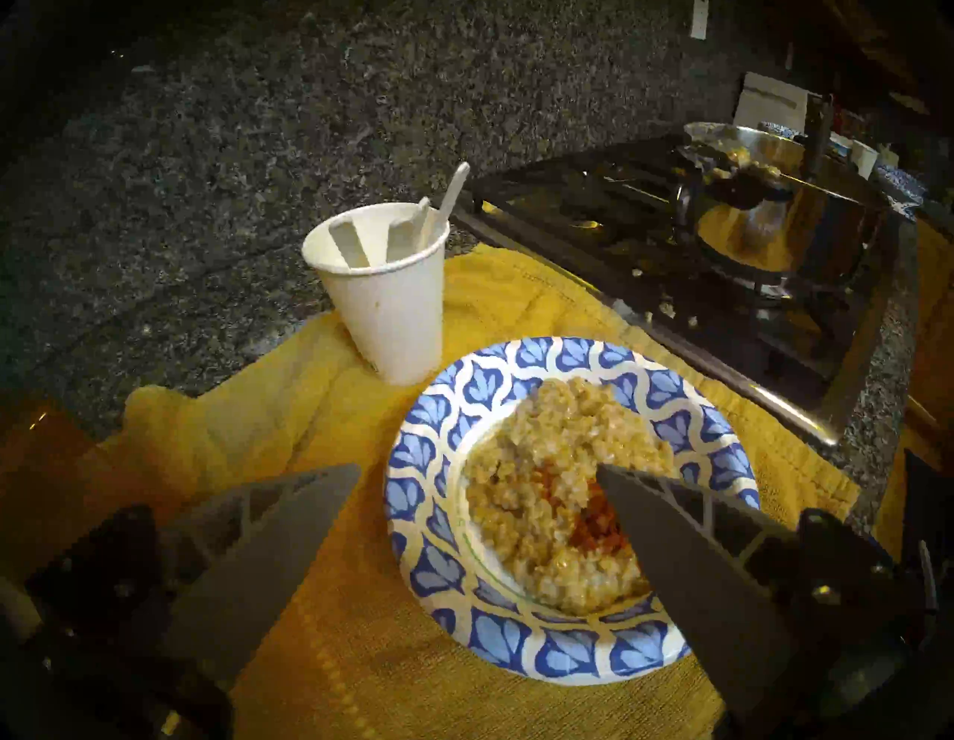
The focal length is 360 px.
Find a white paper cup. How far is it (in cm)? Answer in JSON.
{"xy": [389, 304], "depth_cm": 20.5}
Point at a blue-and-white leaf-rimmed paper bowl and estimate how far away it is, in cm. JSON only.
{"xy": [455, 576], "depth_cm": 14.3}
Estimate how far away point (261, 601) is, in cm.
6.6
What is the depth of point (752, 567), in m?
0.060
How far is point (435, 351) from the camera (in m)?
0.263
